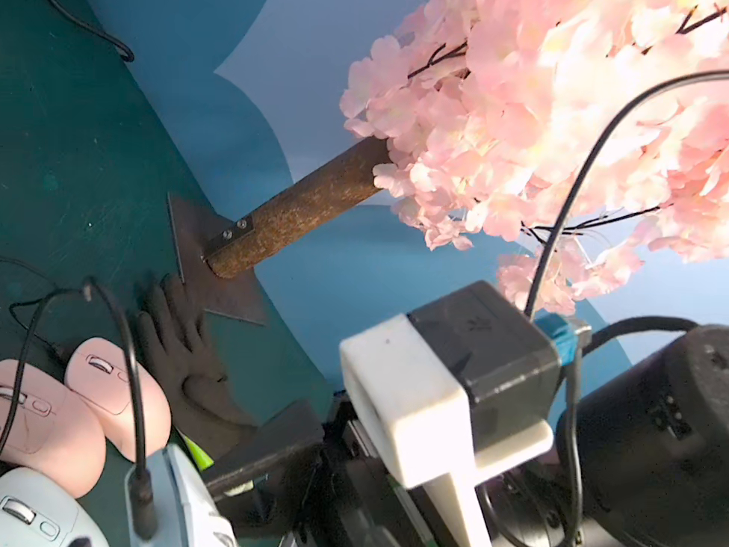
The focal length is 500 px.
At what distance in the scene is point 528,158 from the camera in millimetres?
307

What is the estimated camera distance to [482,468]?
0.154m

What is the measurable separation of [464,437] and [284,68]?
1.787 ft

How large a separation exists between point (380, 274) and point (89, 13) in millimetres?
477

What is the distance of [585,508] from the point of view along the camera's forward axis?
22.4 centimetres

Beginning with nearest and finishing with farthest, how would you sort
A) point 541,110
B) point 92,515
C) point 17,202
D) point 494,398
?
point 494,398
point 541,110
point 92,515
point 17,202

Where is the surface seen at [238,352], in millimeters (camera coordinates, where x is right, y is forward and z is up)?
(-143, 550, -84)

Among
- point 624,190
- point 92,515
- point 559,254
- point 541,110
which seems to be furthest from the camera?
point 559,254

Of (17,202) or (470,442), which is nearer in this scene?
(470,442)

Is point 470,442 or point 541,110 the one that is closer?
point 470,442

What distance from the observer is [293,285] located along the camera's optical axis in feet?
2.270

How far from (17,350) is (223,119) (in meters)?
0.401

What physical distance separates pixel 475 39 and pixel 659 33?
84 millimetres

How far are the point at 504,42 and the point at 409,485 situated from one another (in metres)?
0.228

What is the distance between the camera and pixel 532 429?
0.512 feet

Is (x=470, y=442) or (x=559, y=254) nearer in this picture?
(x=470, y=442)

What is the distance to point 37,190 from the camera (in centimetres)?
37.6

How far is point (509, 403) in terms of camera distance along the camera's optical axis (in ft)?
0.483

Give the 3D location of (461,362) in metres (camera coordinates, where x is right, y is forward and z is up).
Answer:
(0.024, 0.148, -0.022)

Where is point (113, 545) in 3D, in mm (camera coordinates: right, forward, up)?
(-178, 333, -184)

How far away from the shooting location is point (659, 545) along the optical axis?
0.701 ft

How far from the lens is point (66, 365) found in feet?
1.118

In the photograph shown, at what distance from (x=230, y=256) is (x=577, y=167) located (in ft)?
1.161
